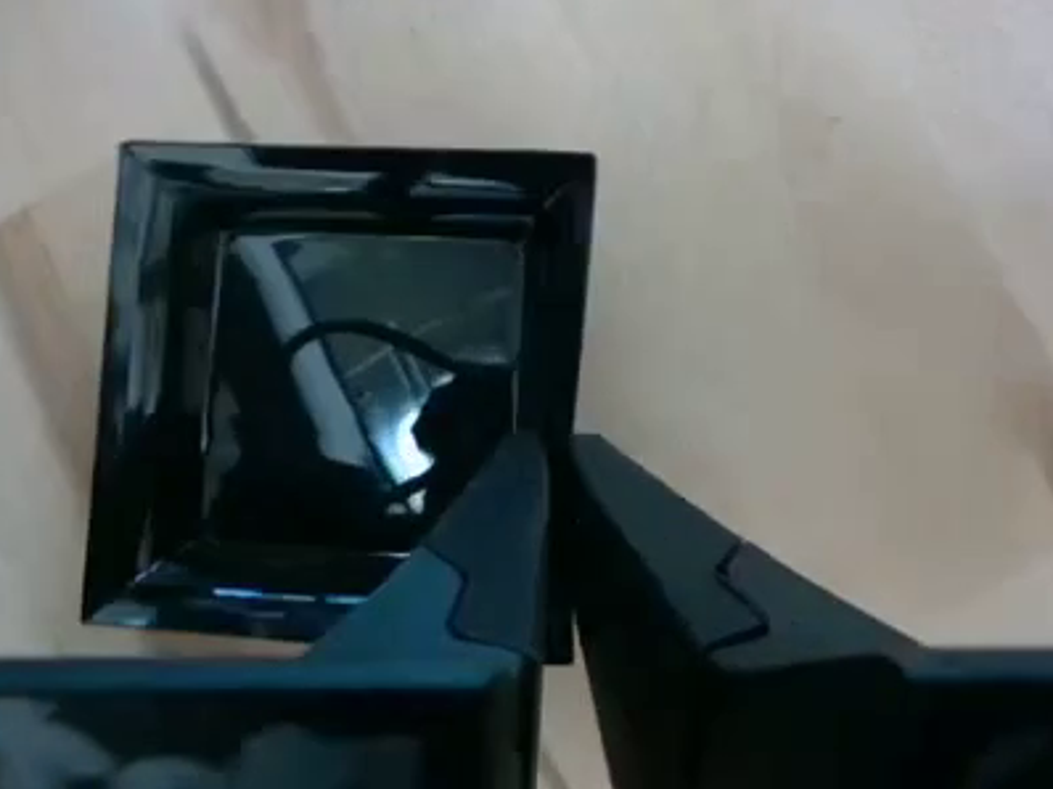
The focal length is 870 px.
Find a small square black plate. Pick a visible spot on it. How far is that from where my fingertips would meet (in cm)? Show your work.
Where the fingertips would meet: pixel (574, 482), depth: about 10.9 cm
Small square black plate: pixel (263, 507), depth: about 12.2 cm
Forward = object depth - fingertip depth = 12.2 - 10.9 = 1.3 cm
Right of the fingertips: about -4.3 cm
Down from the fingertips: about 0.6 cm
Distance = sqrt(forward^2 + right^2 + down^2) = sqrt(1.3^2 + (-4.3)^2 + 0.6^2) = 4.5 cm
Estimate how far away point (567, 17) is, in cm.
12.4
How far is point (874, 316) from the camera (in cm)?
11.7
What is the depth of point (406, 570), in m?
0.07
